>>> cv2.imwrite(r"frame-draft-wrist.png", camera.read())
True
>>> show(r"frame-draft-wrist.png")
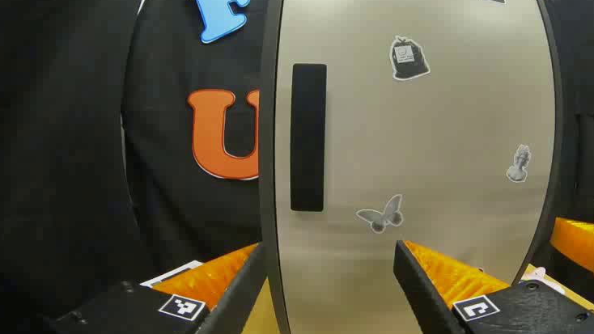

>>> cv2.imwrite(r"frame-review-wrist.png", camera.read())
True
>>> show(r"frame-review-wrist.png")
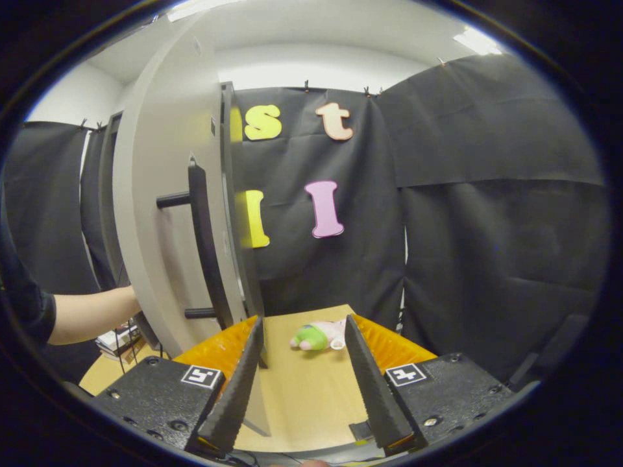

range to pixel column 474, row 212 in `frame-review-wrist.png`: 691 mm
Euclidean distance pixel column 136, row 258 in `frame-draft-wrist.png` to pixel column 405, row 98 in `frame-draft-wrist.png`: 972 mm
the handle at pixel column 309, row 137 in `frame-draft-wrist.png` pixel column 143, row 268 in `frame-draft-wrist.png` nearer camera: the handle at pixel column 309, row 137 in `frame-draft-wrist.png`
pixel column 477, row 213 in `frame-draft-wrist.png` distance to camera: 230 mm
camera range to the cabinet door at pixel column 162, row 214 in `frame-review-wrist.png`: 116 mm
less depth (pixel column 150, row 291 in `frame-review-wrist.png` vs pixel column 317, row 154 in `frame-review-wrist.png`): pixel column 150, row 291 in `frame-review-wrist.png`
